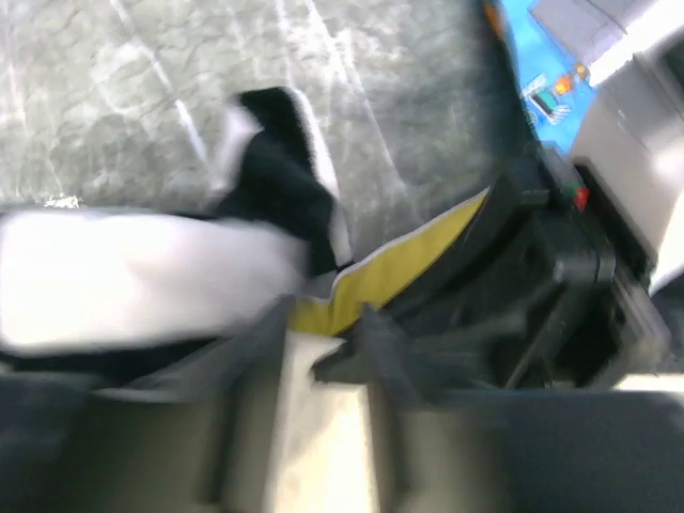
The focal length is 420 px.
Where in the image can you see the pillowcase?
(161, 278)

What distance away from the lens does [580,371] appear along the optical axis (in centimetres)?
13.2

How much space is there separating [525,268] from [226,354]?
8.7cm

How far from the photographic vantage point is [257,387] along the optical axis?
0.332ft

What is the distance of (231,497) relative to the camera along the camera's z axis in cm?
8.2

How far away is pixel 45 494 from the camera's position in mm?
36

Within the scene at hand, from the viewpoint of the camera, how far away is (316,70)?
24.8 centimetres

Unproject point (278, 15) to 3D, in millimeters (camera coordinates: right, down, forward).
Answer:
(-35, -137, 233)

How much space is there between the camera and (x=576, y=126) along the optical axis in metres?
0.247

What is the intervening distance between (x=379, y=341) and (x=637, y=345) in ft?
0.224

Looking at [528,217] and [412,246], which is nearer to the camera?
[528,217]

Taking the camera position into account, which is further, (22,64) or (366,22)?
(366,22)

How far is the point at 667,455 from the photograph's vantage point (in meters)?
0.030

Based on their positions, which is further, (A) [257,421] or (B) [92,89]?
(B) [92,89]

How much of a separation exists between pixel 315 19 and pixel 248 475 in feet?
0.792

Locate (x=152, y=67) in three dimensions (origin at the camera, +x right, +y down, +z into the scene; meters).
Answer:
(-0.094, -0.096, 0.207)

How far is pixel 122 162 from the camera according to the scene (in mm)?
207

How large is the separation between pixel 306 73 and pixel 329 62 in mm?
17
